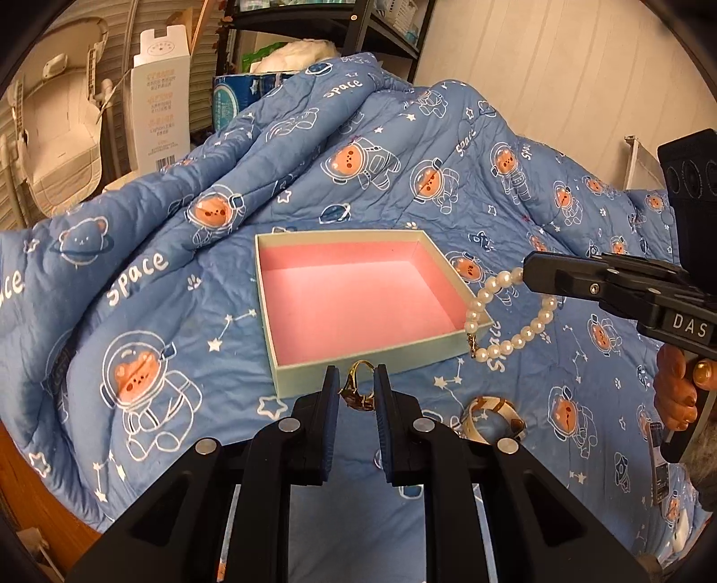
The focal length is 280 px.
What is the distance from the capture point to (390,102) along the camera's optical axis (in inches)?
14.85

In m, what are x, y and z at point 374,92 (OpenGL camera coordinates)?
(0.029, 0.377, -0.390)

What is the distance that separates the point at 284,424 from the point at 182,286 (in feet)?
0.728

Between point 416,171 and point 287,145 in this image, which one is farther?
point 416,171

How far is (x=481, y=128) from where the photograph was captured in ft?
1.324

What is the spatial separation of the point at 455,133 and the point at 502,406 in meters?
0.419

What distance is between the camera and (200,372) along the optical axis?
7.30 inches

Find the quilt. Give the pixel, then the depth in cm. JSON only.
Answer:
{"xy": [179, 278], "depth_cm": 23.3}

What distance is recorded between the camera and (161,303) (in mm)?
205

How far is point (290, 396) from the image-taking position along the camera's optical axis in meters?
0.198

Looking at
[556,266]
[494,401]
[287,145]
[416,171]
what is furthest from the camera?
[416,171]

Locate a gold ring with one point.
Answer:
(359, 390)

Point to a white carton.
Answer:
(159, 99)

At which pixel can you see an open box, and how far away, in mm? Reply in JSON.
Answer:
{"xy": [354, 292], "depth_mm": 295}

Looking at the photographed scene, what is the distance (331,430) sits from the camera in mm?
84

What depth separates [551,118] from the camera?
2.818 feet

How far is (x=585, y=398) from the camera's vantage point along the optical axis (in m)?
0.259

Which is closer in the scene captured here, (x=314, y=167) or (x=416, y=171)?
(x=314, y=167)

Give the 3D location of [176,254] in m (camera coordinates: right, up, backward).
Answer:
(-0.183, 0.048, -0.231)

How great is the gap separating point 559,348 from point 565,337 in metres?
0.037

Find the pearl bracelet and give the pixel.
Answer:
(511, 314)

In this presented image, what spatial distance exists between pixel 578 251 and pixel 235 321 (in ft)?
2.309
